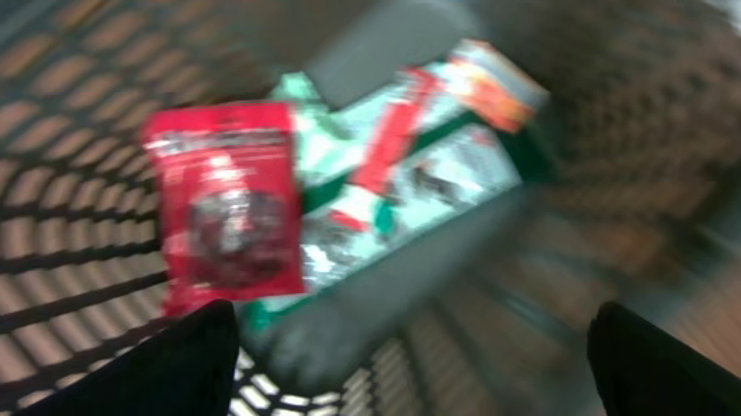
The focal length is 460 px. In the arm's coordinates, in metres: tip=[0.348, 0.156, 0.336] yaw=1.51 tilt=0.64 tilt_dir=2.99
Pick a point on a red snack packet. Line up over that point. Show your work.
Red snack packet: at (218, 148)
Going straight down, the gripper lands at: (383, 265)
Offset right in the picture ≈ -0.129 m
Offset up in the picture ≈ 0.088 m
Picture right, in the arm's axes = (cos(yaw), sin(yaw)) = (cos(1.51), sin(1.51)) = (0.061, 0.998)
Picture up, in the arm's axes = (-sin(yaw), cos(yaw)) = (-0.998, 0.061)
Move = offset right * picture right + offset up * picture up = -0.129 * (0.061, 0.998) + 0.088 * (-0.998, 0.061) = (-0.096, -0.123) m
New position = tip + move = (0.348, 0.156) + (-0.096, -0.123) = (0.252, 0.033) m
Length of the move = sqrt((-0.096)^2 + (-0.123)^2) = 0.156 m
Already lined up (within 0.02 m)? 0.156 >= 0.02, so no
